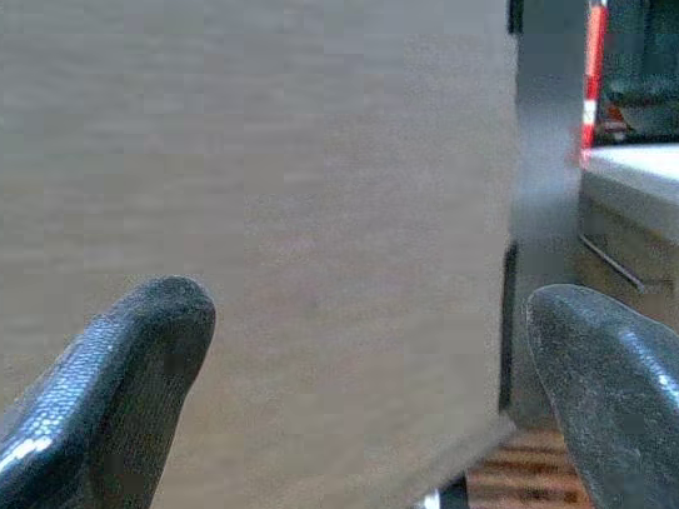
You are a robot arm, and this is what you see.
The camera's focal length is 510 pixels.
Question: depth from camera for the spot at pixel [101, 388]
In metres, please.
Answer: Roughly 0.061 m.

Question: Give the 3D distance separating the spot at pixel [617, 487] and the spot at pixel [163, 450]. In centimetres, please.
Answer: Approximately 6.8 cm.

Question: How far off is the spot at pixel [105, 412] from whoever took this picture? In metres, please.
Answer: Maybe 0.060 m.

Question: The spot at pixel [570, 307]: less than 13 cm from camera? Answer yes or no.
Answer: yes

